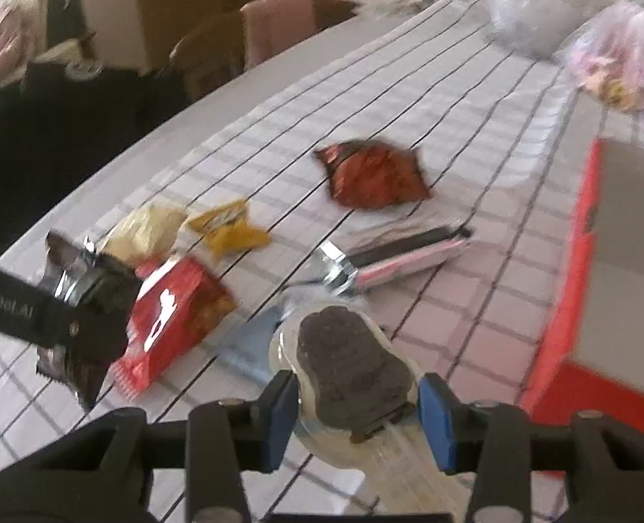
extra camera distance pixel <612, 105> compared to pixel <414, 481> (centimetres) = 43
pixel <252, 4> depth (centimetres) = 88
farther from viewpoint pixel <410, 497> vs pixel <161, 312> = pixel <161, 312>
